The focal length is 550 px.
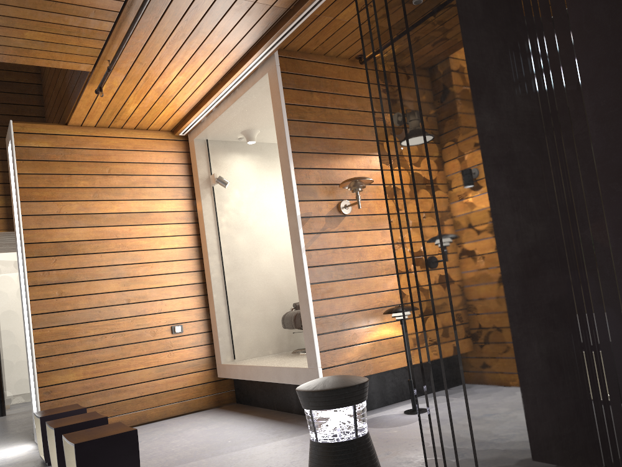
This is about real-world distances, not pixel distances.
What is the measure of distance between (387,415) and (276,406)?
50.2 inches

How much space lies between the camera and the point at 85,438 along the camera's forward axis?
3085 mm

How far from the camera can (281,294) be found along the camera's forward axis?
631 centimetres

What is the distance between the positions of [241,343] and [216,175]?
72.2 inches

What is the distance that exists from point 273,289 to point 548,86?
4455mm

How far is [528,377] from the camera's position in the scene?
184 centimetres

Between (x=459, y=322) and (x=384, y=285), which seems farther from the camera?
(x=384, y=285)

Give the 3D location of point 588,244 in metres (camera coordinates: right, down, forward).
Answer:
(1.09, 0.04, 2.16)

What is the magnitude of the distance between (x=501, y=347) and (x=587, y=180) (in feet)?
2.91

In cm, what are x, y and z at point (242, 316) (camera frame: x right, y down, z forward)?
(-75, 90, 600)

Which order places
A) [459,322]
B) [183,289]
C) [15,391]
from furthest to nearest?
[15,391] > [183,289] > [459,322]

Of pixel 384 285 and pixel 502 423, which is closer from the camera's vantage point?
pixel 502 423

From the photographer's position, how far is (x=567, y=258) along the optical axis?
81.7 inches

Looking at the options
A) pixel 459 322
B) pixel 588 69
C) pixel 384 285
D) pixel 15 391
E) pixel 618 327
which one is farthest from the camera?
pixel 15 391

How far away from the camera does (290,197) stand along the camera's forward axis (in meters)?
4.44

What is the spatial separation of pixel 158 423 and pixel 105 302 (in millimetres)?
1317

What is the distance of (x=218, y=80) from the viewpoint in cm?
502

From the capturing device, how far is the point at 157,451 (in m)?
4.22

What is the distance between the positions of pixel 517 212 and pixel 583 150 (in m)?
0.55

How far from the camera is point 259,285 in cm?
618

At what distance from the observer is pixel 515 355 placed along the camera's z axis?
1822 millimetres

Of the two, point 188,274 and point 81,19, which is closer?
point 81,19

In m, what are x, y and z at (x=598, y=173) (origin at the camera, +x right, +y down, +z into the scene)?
(1.29, -0.27, 2.51)
